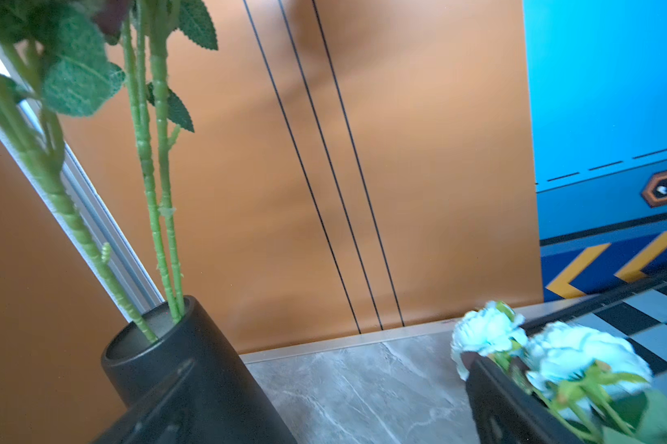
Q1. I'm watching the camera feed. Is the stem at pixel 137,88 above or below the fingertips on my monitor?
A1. above

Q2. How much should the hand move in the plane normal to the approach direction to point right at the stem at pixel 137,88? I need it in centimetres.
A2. left 10.4 and up 8.0

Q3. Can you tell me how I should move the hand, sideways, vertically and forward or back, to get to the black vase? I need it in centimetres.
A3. left 8.0, down 16.3 and forward 6.4

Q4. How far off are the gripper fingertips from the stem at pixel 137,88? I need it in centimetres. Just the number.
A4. 16.2

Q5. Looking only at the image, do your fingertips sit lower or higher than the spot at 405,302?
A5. lower

